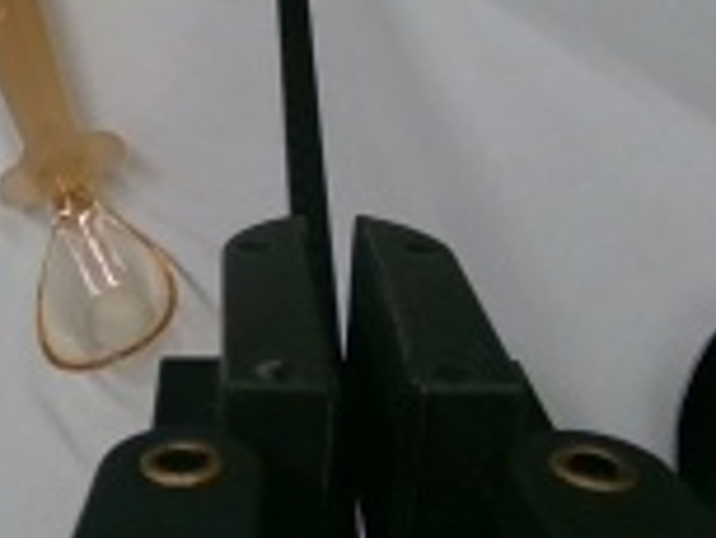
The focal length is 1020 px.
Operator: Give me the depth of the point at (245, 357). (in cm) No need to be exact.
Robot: That's 8 centimeters.
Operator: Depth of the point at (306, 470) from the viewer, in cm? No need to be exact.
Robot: 8 centimeters from the camera.
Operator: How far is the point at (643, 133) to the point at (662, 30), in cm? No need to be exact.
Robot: approx 3 centimeters
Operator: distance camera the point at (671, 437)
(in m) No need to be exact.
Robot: Looks like 0.18 meters.
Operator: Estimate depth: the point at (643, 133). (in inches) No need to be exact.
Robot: 8 inches or so.
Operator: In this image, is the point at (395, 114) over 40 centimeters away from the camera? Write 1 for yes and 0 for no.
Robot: 0
